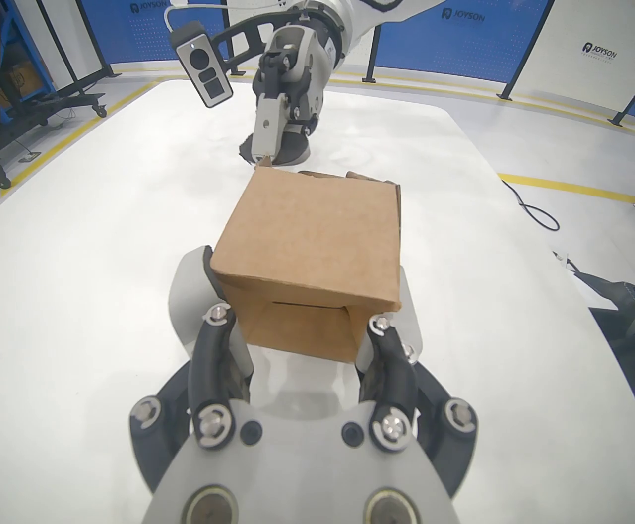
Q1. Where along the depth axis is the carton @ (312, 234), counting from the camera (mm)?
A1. The camera is 111 mm from the carton @ (312, 234).

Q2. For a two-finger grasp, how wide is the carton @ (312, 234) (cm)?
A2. Just about 7.9 cm.

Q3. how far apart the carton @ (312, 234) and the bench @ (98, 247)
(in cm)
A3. It comes to 20.4 cm.

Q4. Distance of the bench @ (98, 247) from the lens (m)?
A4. I'd say 0.200 m.

